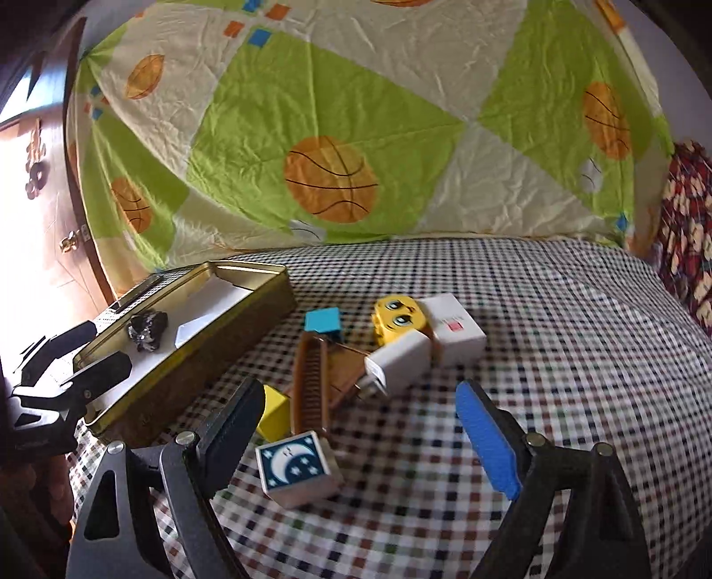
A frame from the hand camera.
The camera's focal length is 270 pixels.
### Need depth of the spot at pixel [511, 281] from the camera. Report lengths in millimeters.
about 322 mm

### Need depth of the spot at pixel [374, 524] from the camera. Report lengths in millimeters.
about 118 mm

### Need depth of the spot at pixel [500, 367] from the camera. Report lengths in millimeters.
about 206 mm

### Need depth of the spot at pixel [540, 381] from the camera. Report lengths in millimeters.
about 183 mm

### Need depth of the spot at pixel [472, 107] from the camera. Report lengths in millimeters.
about 320 mm

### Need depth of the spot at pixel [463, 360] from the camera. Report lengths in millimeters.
about 216 mm

